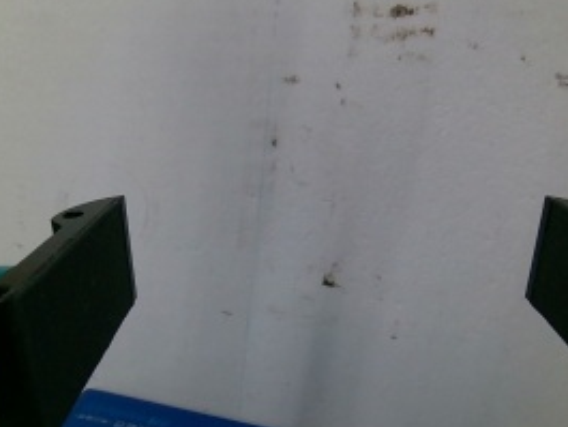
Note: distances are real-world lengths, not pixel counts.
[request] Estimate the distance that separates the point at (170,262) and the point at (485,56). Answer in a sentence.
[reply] The real-world distance between the point at (170,262) and the point at (485,56) is approximately 188 mm.
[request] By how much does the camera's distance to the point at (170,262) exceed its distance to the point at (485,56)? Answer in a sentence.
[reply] In this image, the point at (170,262) is behind the point at (485,56) by roughly 41 mm.
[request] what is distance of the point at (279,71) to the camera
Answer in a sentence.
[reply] The range from the camera to the point at (279,71) is 230 mm.
